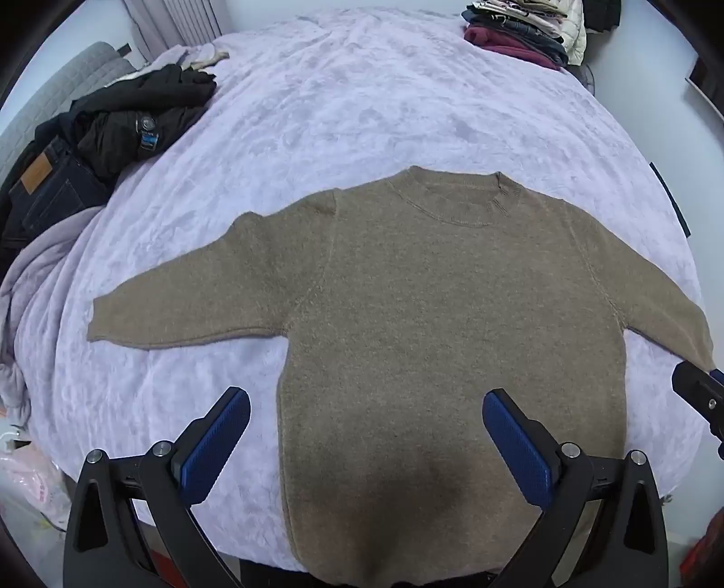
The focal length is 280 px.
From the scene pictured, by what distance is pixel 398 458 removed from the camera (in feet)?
0.763

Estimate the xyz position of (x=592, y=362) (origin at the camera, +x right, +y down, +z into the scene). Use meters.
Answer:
(0.266, 0.063, 0.240)

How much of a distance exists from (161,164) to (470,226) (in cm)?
61.5

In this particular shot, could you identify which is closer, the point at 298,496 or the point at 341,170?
the point at 298,496

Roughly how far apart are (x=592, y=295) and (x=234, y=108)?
2.417 ft

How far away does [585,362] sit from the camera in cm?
24.2

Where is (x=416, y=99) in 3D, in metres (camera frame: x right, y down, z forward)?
(0.094, -0.380, 0.397)

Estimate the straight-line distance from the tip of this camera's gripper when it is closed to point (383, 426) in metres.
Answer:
0.138

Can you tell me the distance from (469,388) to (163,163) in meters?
0.684

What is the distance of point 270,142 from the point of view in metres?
0.389

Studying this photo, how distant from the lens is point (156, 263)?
0.344 meters

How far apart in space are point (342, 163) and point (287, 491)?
16.44 inches

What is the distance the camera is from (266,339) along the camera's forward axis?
0.294 metres

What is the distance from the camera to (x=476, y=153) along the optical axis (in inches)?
13.66

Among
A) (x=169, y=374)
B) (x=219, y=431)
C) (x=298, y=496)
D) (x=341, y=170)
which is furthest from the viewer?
(x=341, y=170)

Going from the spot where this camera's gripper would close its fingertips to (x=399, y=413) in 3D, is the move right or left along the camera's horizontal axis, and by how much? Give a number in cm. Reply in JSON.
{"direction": "right", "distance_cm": 3.3}

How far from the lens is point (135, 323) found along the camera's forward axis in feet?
1.022

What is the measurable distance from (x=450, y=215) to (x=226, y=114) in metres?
0.523

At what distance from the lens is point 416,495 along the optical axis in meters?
0.219

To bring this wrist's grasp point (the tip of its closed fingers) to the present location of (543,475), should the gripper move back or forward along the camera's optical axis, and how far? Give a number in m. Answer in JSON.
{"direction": "back", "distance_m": 0.073}

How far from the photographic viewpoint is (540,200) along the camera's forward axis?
0.315m

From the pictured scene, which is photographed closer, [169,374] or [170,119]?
[169,374]

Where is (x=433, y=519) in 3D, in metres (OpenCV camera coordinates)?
(0.067, 0.204, 0.208)

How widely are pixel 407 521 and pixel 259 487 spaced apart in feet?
0.515

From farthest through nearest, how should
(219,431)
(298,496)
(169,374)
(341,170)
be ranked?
(341,170) → (169,374) → (298,496) → (219,431)

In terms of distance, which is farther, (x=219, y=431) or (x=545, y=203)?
(x=545, y=203)

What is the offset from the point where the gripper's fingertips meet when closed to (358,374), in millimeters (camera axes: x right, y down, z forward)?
(-6, 29, 134)
